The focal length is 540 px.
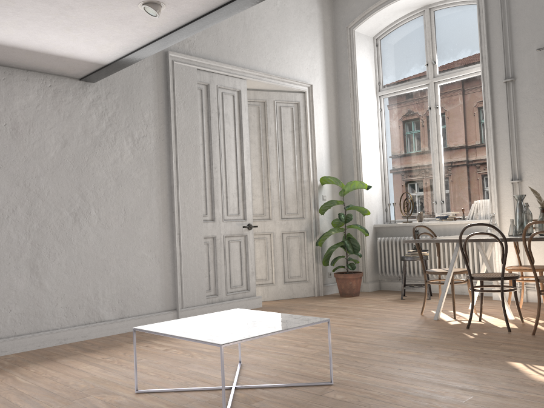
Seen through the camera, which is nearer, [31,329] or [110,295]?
[31,329]

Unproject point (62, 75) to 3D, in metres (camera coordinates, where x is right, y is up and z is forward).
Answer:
(-1.94, 1.19, 4.97)

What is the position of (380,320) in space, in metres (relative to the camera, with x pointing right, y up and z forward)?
(1.07, -1.15, 5.30)

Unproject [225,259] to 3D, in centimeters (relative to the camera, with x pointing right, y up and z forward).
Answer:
(-54, -65, 629)

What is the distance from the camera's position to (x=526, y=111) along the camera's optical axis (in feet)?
19.9

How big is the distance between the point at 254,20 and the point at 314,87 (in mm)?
1308

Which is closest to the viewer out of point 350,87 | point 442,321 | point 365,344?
point 365,344

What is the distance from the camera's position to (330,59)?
7.89 metres

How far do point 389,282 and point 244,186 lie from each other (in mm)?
2617

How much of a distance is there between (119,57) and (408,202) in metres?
4.68

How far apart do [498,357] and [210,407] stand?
2.05 metres

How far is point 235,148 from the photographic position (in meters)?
6.52

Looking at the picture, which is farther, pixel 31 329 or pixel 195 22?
pixel 31 329

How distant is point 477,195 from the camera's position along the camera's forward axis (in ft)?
22.9

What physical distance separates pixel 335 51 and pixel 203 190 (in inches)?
129

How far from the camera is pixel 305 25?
24.7 feet

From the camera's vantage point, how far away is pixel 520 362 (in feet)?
11.6

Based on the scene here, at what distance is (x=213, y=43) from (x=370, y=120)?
271cm

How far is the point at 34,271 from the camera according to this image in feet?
15.5

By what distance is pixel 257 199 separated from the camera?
7.12 metres

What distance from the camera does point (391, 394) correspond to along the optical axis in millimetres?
2993

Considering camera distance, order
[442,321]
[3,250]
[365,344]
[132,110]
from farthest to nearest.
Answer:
1. [132,110]
2. [442,321]
3. [3,250]
4. [365,344]

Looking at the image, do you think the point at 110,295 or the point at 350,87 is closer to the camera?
the point at 110,295
